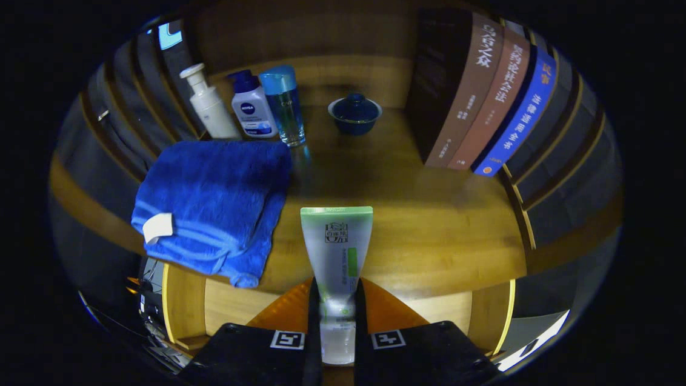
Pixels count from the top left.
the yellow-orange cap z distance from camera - No yellow-orange cap in view.
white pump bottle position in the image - (208, 102)
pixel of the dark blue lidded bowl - (354, 114)
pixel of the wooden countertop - (431, 229)
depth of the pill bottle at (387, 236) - No pill bottle in this image.
